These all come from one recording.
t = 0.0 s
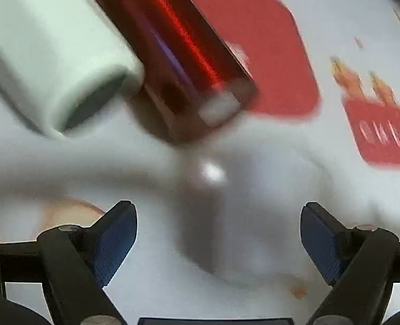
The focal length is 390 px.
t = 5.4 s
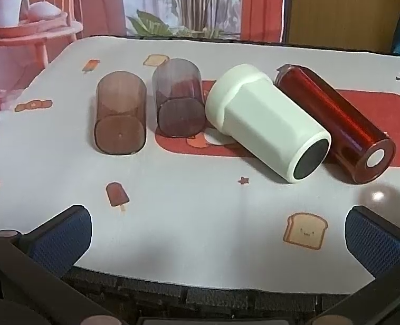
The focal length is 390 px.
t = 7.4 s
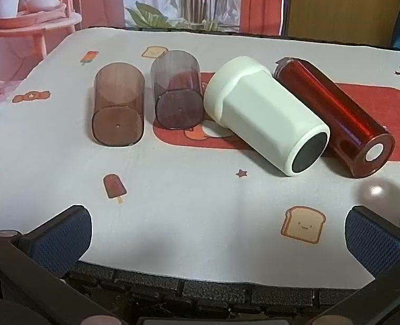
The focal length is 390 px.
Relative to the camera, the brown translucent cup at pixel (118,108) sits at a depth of 44.2 cm.
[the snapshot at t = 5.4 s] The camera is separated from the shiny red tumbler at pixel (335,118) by 44.8 cm.
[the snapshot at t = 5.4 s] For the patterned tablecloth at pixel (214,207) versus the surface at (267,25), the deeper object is the surface at (267,25).
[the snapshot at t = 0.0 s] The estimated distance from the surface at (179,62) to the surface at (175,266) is 12.2 cm.
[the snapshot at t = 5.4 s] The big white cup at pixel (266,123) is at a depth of 41.6 cm.
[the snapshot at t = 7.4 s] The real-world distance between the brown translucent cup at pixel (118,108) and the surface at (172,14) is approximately 54.0 cm.
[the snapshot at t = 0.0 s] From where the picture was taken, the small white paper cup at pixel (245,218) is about 25.4 cm away.
